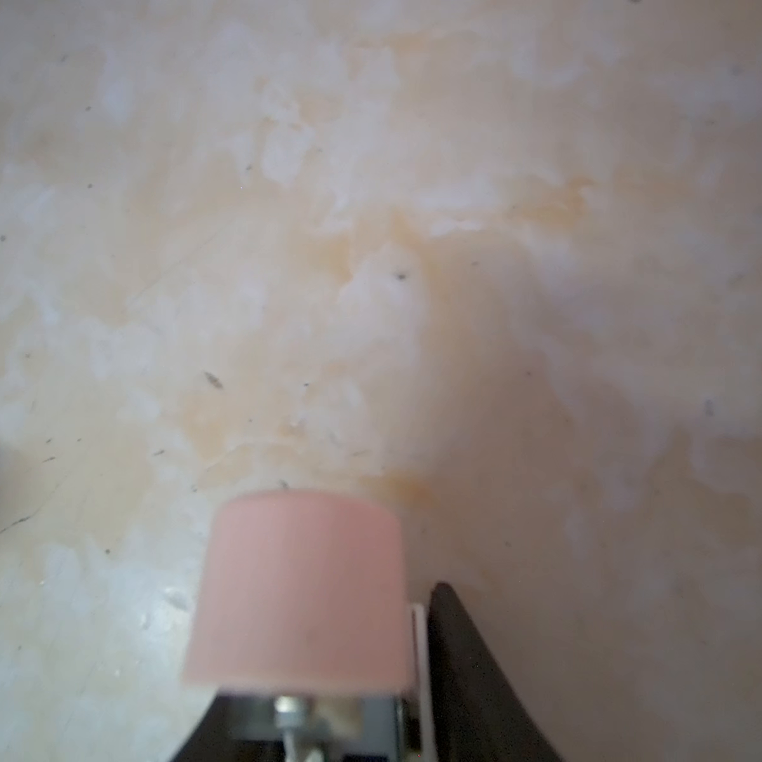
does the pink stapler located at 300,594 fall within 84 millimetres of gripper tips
Yep

